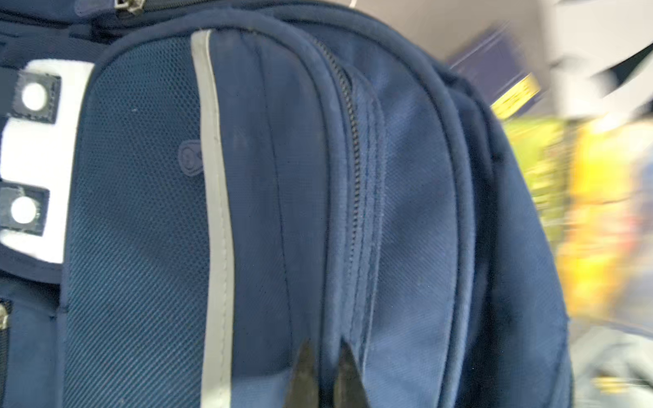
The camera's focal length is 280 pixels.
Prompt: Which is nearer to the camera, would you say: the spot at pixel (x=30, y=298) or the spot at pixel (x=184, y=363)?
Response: The spot at pixel (x=184, y=363).

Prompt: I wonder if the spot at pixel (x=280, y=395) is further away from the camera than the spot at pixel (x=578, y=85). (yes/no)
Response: No.

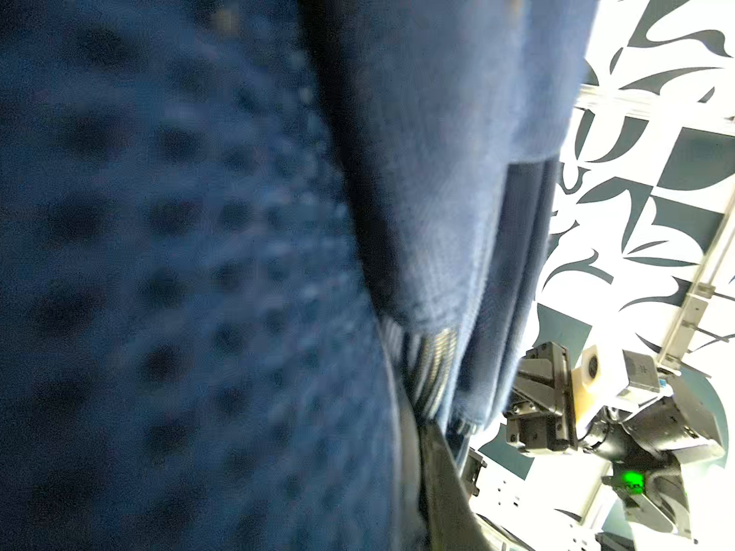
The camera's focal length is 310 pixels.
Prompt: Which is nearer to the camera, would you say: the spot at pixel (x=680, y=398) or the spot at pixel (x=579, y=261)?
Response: The spot at pixel (x=680, y=398).

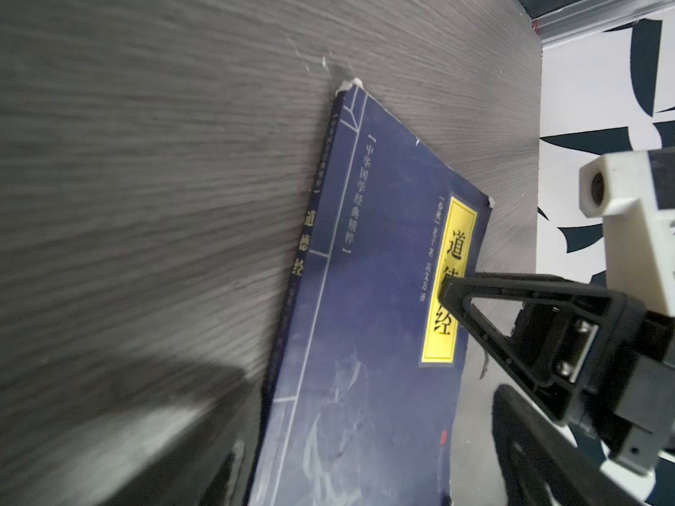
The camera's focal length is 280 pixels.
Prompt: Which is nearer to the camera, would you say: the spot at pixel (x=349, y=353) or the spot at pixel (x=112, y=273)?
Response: The spot at pixel (x=112, y=273).

